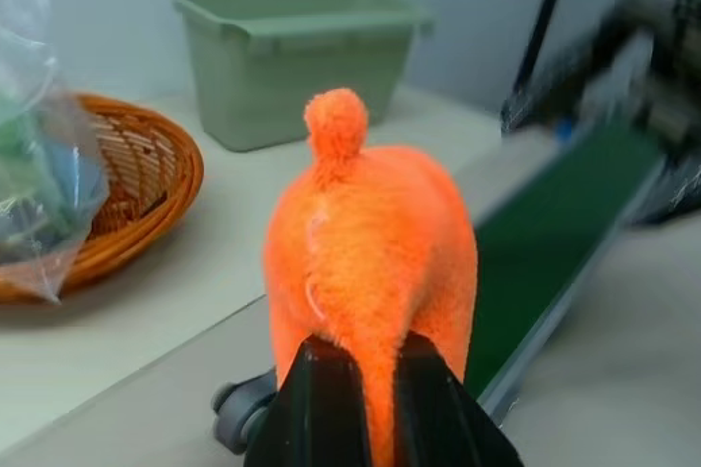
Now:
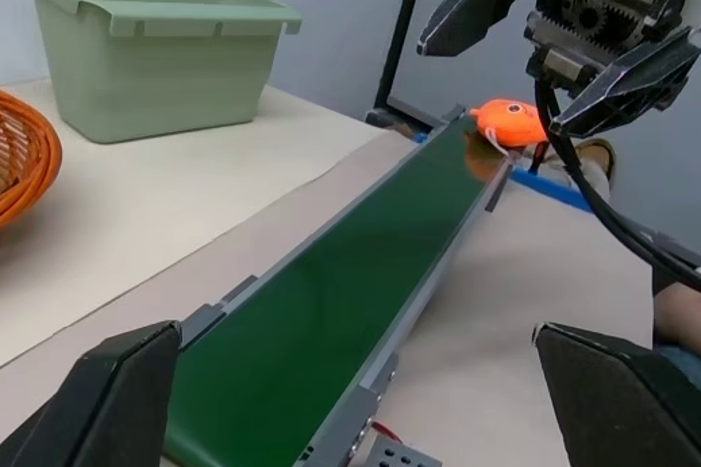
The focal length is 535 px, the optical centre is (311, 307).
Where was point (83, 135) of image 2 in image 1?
[222, 144]
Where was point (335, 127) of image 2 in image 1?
[465, 127]
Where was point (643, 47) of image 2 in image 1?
out of view
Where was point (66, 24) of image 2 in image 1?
[211, 46]
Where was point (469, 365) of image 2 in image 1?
[597, 391]
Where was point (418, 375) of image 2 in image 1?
[539, 399]
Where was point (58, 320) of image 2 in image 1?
[196, 325]
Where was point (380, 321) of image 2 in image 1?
[500, 347]
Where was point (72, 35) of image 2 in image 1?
[215, 54]
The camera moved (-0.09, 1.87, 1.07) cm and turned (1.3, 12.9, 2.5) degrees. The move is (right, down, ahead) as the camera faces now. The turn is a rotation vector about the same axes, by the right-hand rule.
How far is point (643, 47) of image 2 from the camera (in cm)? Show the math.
In image 1: out of view, so can't triangulate
Depth ≈ 18.9 cm
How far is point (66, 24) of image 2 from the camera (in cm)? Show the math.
In image 1: (211, 46)
Lens distortion: small
Corrected for the turn = (211, 46) rotated by (-1.3, -12.9, -2.5) degrees = (68, 50)
Disparity in y = 50 - 24 = 26 px
Pixels from centre = 50 - 307 = -257 px
Depth = (focal length * move down - pixels from centre * move ahead) / disparity = (535 * 1.87 - (-257) * 1.07) / 26 = (1000.45 - (-274.99)) / 26 = 1275.44 / 26 = 49.1 cm
